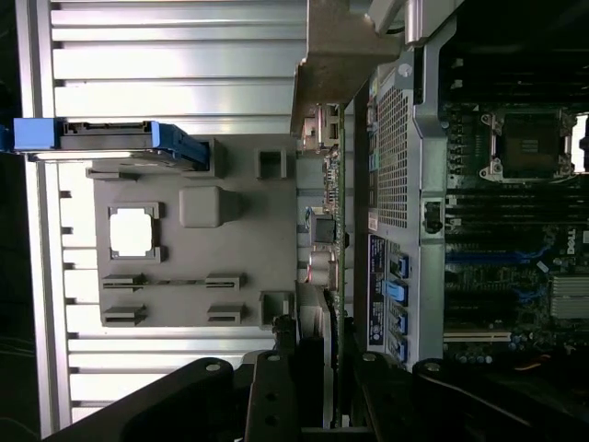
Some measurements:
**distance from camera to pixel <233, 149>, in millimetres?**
388 millimetres

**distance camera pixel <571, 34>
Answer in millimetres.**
327 millimetres

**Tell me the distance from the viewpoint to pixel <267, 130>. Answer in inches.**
15.4 inches

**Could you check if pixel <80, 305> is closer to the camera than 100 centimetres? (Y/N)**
Y

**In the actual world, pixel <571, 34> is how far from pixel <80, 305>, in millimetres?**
567 millimetres

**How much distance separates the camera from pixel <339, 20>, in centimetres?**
9.4 centimetres

